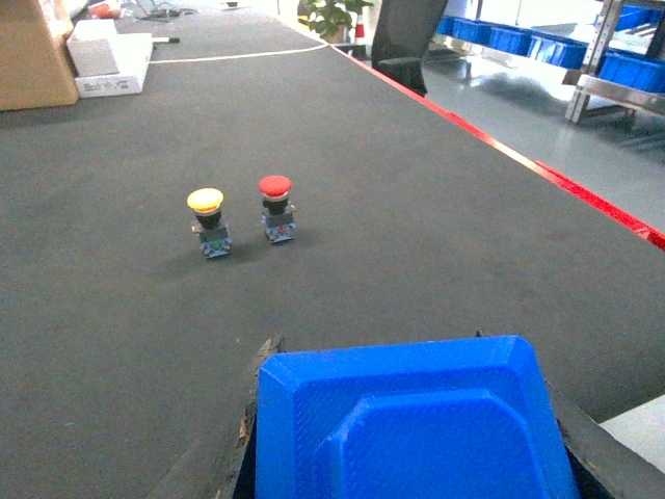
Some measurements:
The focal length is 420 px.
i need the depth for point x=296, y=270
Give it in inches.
approximately 19 in

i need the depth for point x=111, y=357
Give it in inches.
approximately 15 in

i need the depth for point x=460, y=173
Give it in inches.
approximately 28 in

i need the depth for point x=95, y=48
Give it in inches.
approximately 38 in

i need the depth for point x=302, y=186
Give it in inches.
approximately 26 in

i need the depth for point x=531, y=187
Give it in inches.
approximately 26 in

